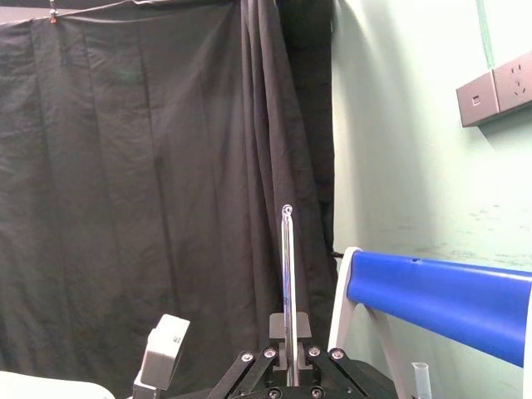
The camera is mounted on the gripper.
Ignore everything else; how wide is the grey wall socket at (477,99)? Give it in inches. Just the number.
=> 3.0
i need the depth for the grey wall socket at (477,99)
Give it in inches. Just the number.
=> 25.4
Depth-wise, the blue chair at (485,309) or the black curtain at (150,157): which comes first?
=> blue chair
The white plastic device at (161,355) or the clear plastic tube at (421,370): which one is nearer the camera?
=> white plastic device
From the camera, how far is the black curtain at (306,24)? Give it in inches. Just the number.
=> 46.6
